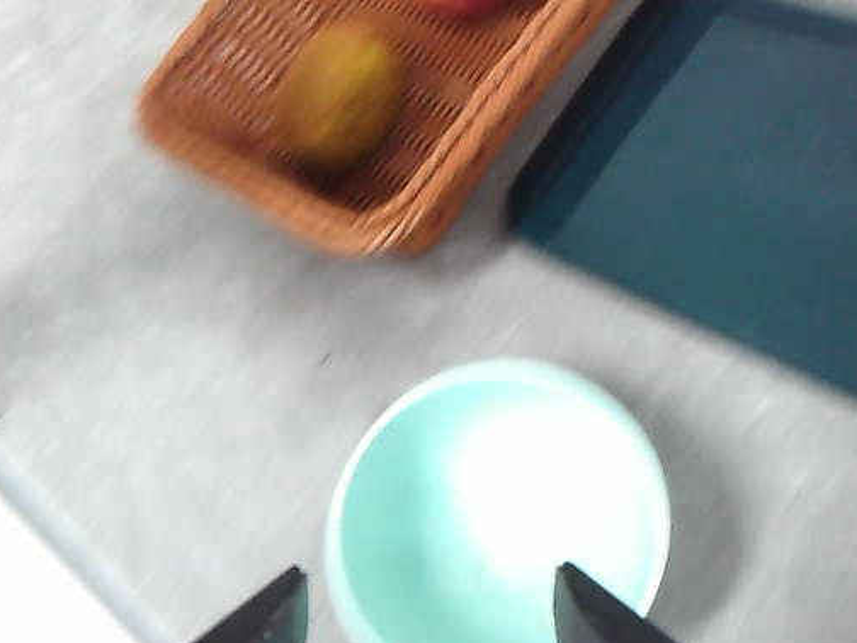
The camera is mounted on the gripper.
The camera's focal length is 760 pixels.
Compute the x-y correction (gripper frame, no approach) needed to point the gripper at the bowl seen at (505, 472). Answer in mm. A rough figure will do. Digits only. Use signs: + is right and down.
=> [33, 73]
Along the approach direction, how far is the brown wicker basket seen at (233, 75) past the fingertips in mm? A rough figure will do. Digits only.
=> 354
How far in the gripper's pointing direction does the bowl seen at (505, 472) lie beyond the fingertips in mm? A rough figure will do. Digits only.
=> 190
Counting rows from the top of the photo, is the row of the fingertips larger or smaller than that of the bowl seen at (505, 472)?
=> larger
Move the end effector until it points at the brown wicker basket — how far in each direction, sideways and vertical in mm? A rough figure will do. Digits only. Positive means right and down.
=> [-106, -88]
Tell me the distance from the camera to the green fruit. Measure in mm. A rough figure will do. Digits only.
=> 361
